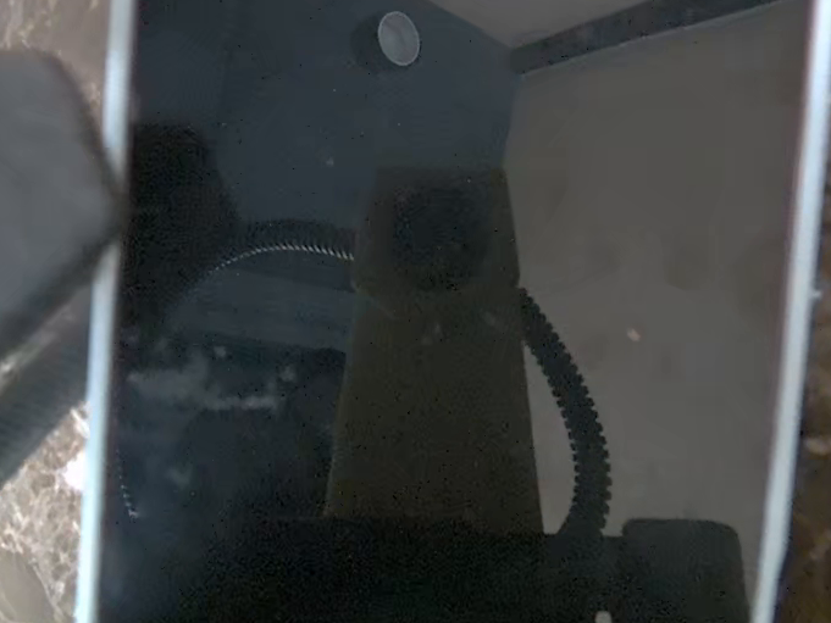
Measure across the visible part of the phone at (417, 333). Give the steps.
Real size ≈ 7.5 cm
Opposite edges: (95, 310), (803, 362)
Apparent size = sqrt((803 - 95)^2 + (362 - 310)^2) = 710 px
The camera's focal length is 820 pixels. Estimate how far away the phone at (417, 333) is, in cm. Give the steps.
Depth = focal length * real size / apparent size = 820 * 7.5 / 710 = 8.7 cm
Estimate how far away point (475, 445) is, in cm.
8.8
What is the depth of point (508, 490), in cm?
8.8
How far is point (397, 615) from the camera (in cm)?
8.7
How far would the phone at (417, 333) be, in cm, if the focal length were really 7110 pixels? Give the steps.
Depth = focal length * real size / apparent size = 7110 * 7.5 / 710 = 75.1 cm
